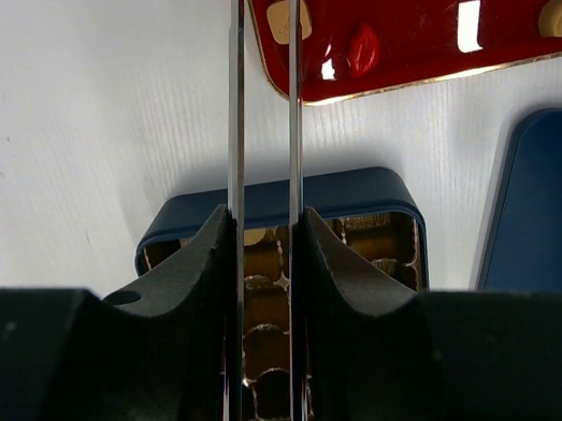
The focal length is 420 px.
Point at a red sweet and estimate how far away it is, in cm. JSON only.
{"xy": [363, 53], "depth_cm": 25.6}
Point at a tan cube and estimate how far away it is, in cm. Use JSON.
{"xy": [277, 12], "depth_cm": 25.0}
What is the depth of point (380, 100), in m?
0.279
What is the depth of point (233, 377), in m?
0.116
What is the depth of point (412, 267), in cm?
26.4
